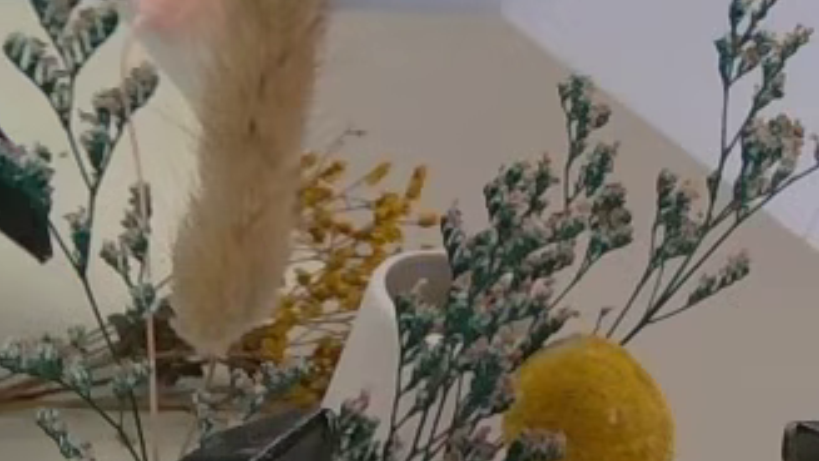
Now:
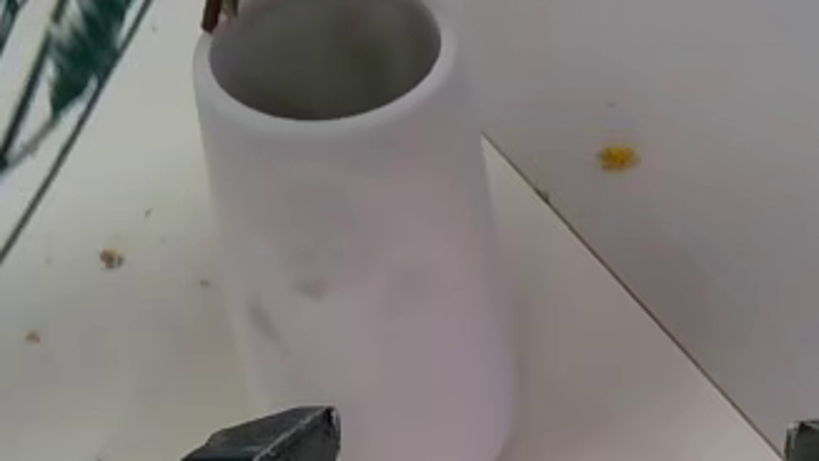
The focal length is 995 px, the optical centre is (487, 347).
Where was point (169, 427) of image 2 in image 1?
out of view
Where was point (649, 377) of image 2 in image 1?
out of view
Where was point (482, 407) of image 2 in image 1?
out of view
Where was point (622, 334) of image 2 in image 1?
out of view
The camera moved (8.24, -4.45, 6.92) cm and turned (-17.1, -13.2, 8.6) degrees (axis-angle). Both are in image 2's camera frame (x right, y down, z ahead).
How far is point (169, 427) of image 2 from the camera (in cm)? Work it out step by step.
Match in image 1: out of view, so can't triangulate
Depth by eye ≈ 31.7 cm
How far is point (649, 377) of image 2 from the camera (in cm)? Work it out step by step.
Match in image 1: out of view, so can't triangulate
Depth by eye ≈ 33.7 cm
